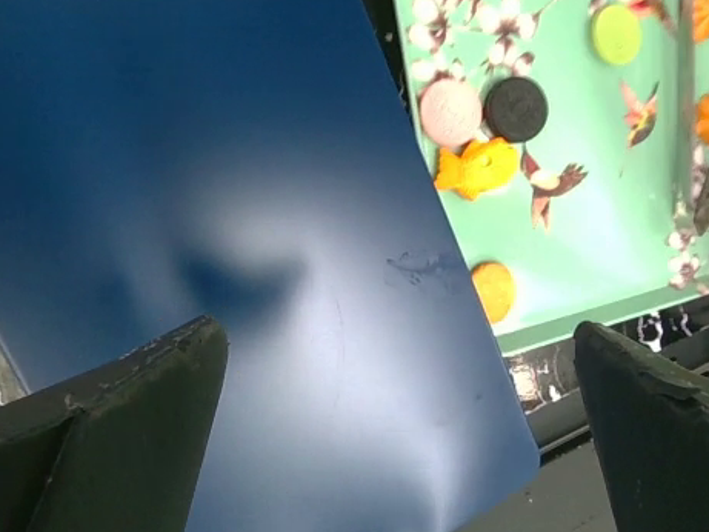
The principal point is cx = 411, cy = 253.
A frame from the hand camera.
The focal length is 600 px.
<question>State the position of the orange cookie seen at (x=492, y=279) relative to the fingertips of the gripper as x, y, z values in cm, with the camera axes being x right, y down, z forward.</question>
<answer>(5.9, -0.1, 27.3)</answer>
